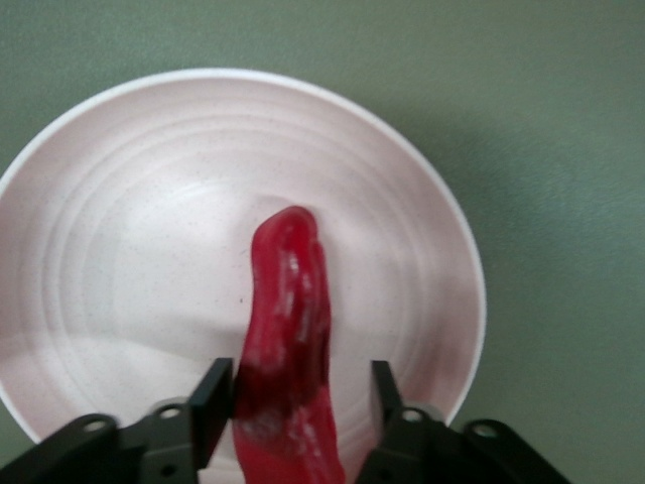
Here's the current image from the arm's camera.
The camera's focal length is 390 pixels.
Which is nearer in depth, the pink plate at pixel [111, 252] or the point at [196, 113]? point at [196, 113]
